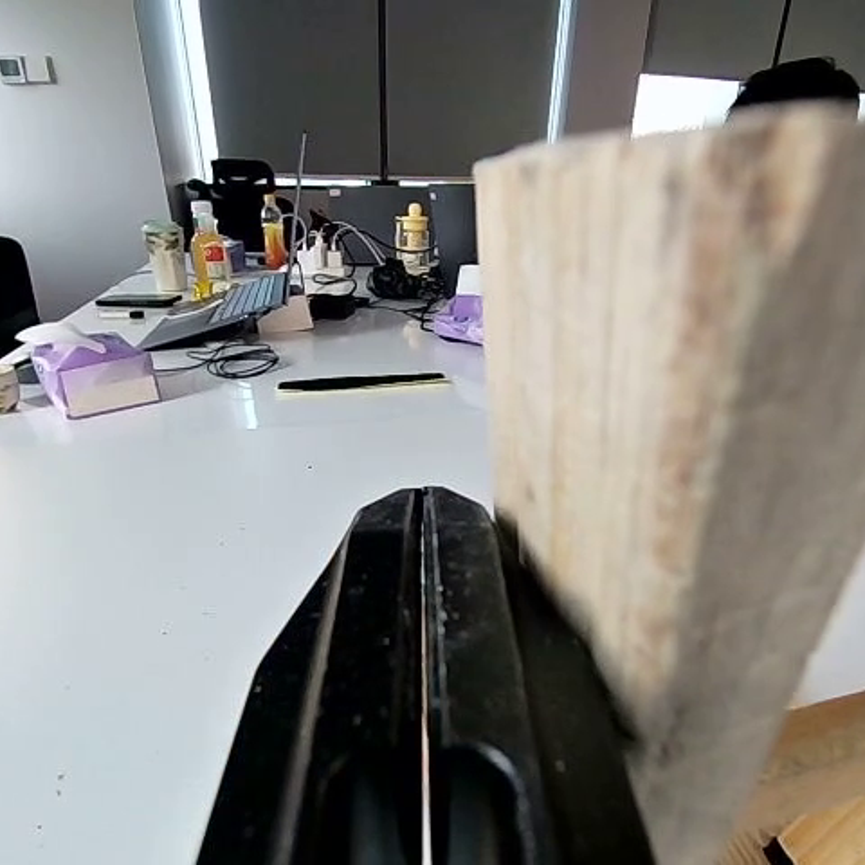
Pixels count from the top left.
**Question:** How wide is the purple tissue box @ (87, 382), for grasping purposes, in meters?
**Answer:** I'd estimate 0.069 m.

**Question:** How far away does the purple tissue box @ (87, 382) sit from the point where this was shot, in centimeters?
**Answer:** Its depth is about 58.6 cm.

